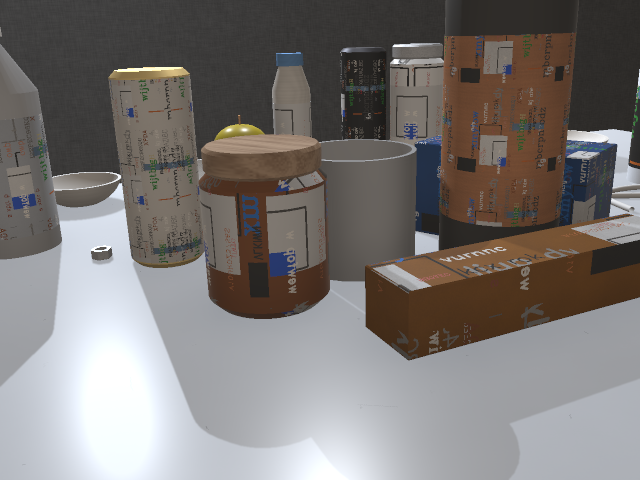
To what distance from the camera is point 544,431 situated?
0.852ft

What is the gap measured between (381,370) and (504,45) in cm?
19.1

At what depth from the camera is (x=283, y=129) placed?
2.373 feet

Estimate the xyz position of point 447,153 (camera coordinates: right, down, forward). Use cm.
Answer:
(7.9, -5.4, 40.2)

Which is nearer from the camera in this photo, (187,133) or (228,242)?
(228,242)

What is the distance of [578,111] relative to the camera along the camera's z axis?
170.82 inches

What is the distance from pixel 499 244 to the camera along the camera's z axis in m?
0.367

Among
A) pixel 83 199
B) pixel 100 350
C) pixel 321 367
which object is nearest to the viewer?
pixel 321 367

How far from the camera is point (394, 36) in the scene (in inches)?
142.41

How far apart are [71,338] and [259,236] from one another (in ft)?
0.384

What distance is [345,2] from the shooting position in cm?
344.2

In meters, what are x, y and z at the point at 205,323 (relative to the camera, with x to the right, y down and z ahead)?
(-0.065, 0.047, 0.365)

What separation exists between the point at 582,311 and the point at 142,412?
241mm

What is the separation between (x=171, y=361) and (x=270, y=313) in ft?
0.206

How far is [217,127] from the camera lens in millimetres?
3336

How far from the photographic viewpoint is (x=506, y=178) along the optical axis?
1.244 ft

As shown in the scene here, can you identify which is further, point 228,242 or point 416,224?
point 416,224
